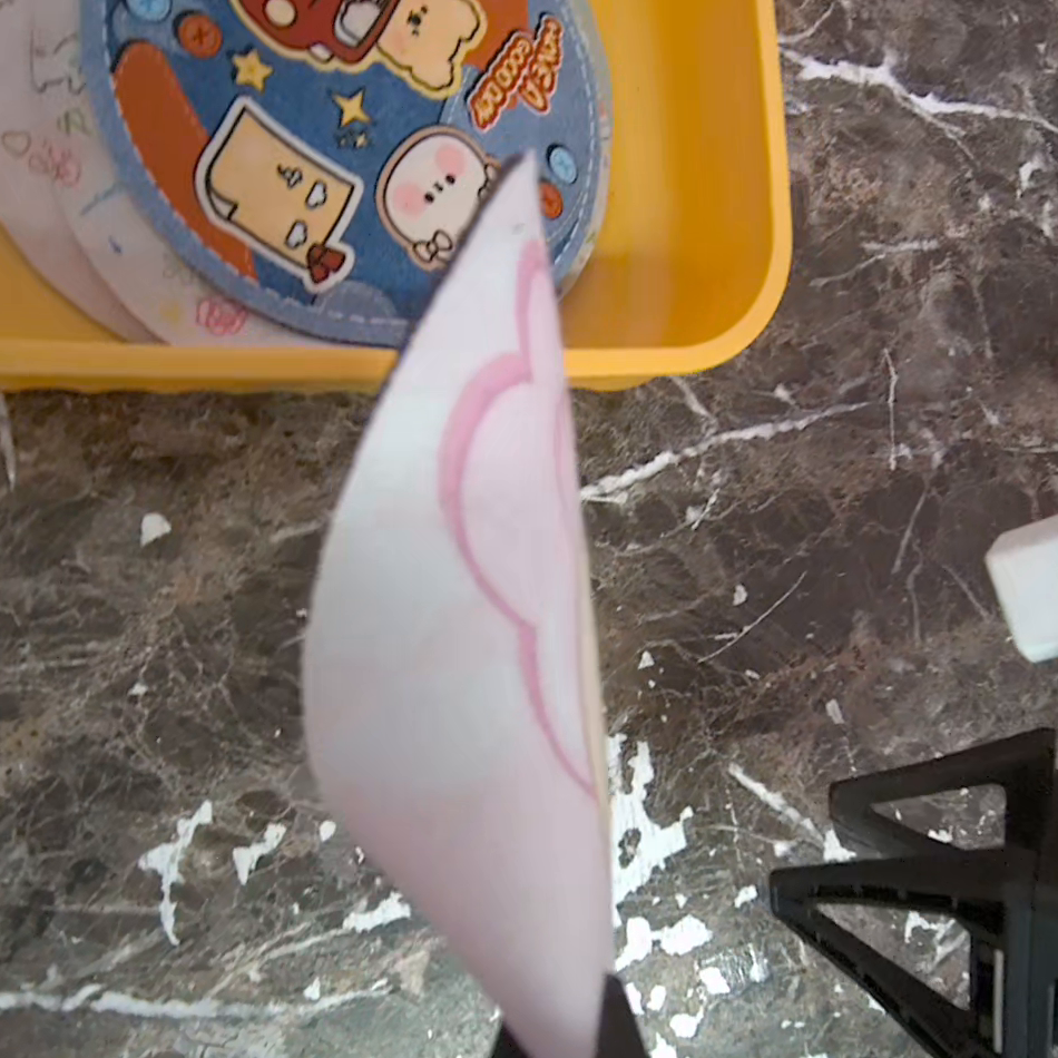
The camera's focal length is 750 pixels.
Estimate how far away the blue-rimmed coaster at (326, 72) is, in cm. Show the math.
Actual size: about 18.1 cm
Edges: (104, 134), (609, 134)
Apparent size = 609 - 104 = 505 px
Distance from the camera = focal length * actual size / apparent size = 750 * 18.1 / 505 = 26.9 cm
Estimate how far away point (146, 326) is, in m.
0.24
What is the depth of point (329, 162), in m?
0.26
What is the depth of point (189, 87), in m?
0.24
